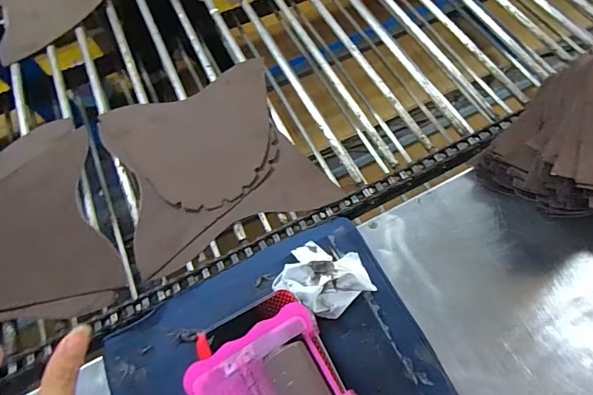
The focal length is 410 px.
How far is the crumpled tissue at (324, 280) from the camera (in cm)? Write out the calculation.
Edges: (298, 247), (375, 292)
Real size: about 9.8 cm
Apparent size = sqrt((375 - 298)^2 + (292 - 247)^2) = 89 px
Distance = focal length * real size / apparent size = 410 * 9.8 / 89 = 45.1 cm
